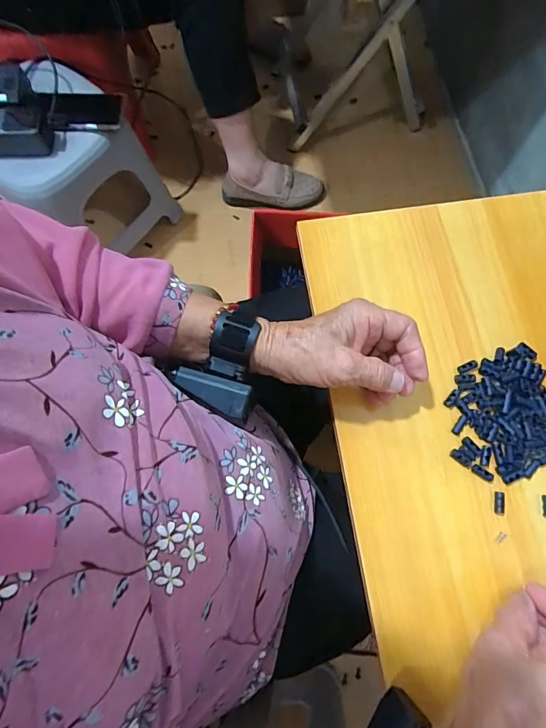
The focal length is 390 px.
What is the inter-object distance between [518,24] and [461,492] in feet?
2.93

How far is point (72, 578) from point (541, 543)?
1.214 ft

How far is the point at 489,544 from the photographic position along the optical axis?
0.34 metres

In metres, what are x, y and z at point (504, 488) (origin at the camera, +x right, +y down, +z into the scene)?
(0.209, 0.113, 0.348)

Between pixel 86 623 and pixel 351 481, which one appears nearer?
pixel 86 623

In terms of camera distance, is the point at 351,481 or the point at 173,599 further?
the point at 351,481

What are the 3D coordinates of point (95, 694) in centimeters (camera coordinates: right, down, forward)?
(-8.7, 16.1, 18.9)

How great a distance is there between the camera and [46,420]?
21.4 cm

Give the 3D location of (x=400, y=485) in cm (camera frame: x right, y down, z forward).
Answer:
(11.6, 11.0, 35.1)

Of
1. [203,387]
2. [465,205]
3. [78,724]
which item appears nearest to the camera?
[78,724]

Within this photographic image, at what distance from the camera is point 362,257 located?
403 mm

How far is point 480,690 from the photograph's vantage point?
0.25 meters

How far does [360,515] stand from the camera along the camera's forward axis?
0.35 metres

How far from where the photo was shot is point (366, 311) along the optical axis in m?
0.31

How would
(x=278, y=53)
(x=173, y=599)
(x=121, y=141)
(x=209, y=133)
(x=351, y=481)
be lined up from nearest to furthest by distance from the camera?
(x=173, y=599)
(x=351, y=481)
(x=121, y=141)
(x=209, y=133)
(x=278, y=53)

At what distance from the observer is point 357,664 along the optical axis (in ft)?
2.44

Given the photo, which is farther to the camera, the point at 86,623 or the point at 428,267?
the point at 428,267

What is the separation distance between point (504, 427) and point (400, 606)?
7.20 inches

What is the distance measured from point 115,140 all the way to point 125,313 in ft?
1.88

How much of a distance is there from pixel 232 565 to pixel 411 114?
1147mm

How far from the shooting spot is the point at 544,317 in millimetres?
388

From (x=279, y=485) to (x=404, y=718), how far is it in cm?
18.4

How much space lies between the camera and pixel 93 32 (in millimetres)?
726
